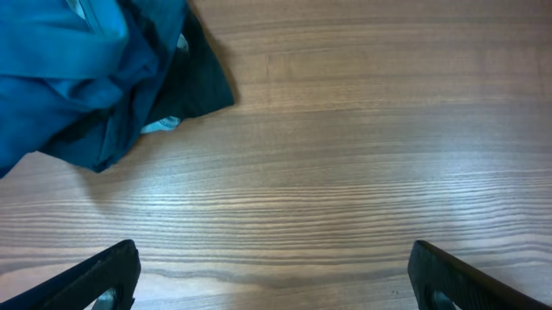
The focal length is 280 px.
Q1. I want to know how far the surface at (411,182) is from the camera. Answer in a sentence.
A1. The camera sees the surface at (411,182) at a depth of 443 mm.

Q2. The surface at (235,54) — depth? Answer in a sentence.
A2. The surface at (235,54) is at a depth of 465 mm.

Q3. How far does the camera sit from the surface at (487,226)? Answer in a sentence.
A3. In this image, the depth of the surface at (487,226) is roughly 437 mm.

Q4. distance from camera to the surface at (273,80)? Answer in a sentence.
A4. The surface at (273,80) appears at a camera distance of 460 mm.

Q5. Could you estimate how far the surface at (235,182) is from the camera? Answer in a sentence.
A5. Measured from the camera, the surface at (235,182) is 429 mm away.

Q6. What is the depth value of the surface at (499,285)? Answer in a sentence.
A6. The z-distance from the camera to the surface at (499,285) is 63 mm.

